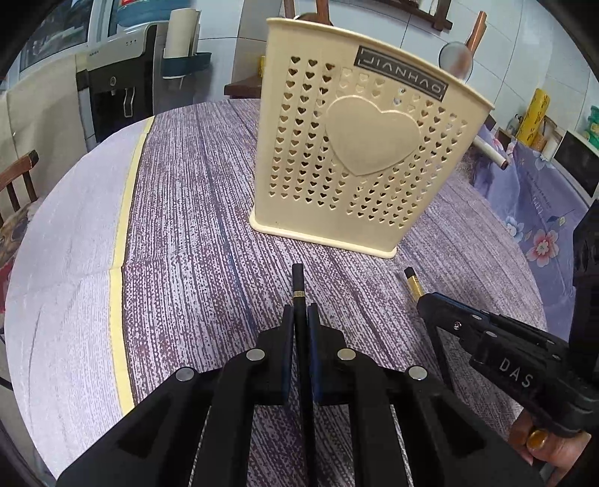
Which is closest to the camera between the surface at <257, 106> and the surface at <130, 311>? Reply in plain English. Looking at the surface at <257, 106> and the surface at <130, 311>, what sits nearer the lens is the surface at <130, 311>.
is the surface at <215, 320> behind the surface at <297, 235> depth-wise no
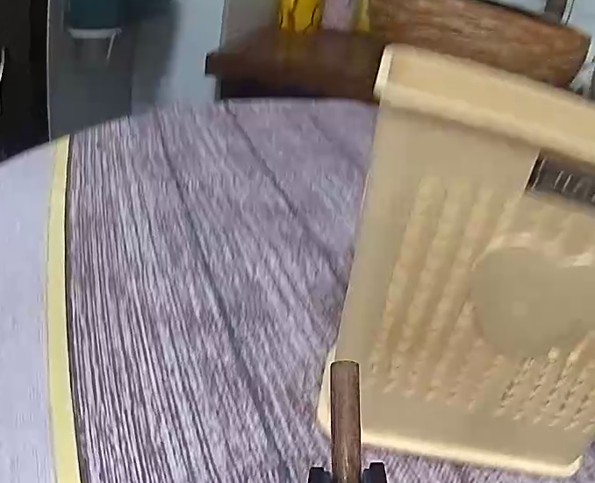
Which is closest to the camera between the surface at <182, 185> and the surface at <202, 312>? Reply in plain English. Looking at the surface at <182, 185> and the surface at <202, 312>, what sits nearer the lens is the surface at <202, 312>.
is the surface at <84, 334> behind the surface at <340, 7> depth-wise no
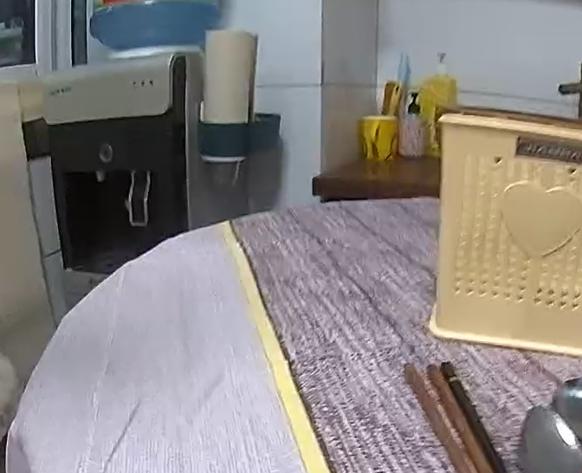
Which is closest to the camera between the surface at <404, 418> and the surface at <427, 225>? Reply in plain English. Looking at the surface at <404, 418> and the surface at <427, 225>, what sits nearer the lens is the surface at <404, 418>.
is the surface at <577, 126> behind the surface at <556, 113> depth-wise no
